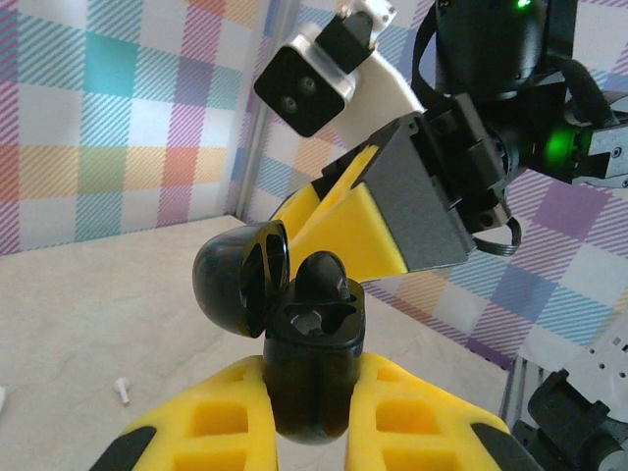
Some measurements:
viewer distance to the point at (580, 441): 39.3 cm.
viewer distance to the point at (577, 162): 22.4 cm.
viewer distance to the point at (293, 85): 18.7 cm.
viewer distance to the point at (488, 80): 20.6 cm.
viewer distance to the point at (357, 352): 7.3 cm.
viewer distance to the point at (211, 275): 7.5 cm.
